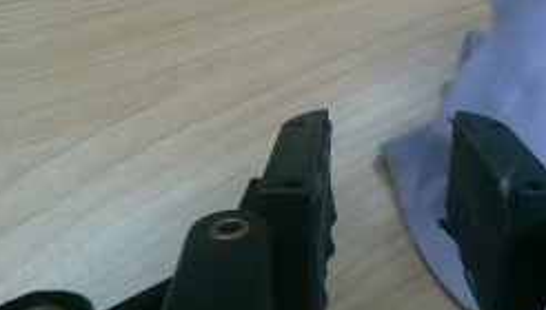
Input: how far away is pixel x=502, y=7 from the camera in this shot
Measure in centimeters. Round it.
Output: 11 centimeters
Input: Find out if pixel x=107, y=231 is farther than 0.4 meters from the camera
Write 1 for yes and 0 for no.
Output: 0
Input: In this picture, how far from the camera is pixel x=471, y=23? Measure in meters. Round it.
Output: 0.19 meters
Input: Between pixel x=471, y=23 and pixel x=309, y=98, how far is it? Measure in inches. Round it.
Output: 3 inches
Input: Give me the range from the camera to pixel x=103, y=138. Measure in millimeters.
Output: 160 millimeters
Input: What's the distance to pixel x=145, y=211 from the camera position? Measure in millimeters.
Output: 148 millimeters
